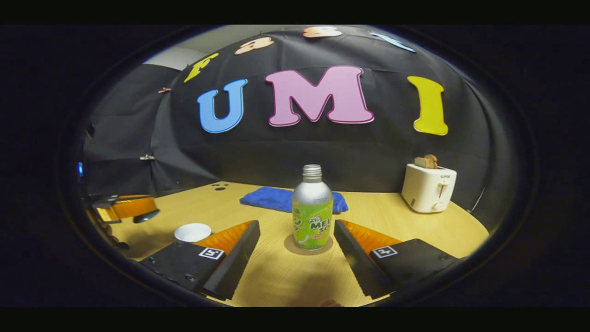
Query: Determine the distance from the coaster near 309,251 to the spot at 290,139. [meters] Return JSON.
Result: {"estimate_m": 0.419}
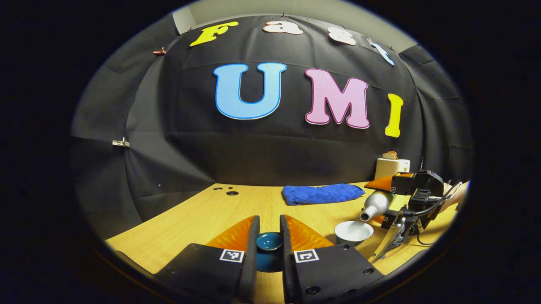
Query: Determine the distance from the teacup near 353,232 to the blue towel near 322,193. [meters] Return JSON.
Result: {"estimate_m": 0.336}
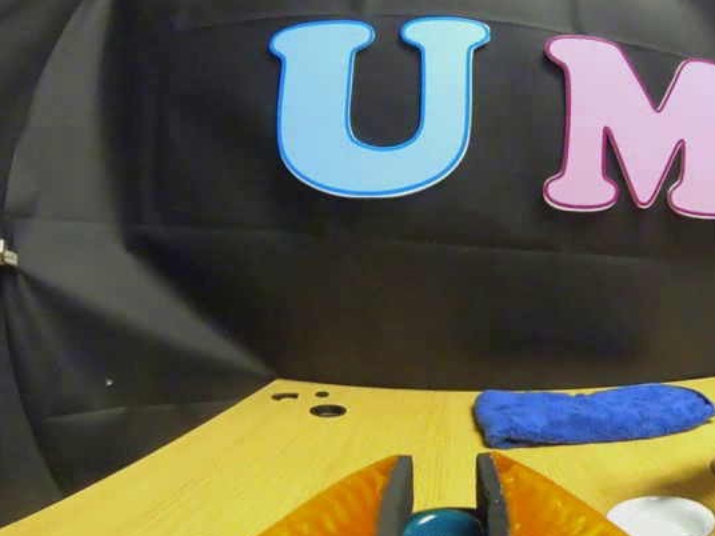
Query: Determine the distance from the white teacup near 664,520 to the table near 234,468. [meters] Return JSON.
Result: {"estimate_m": 0.408}
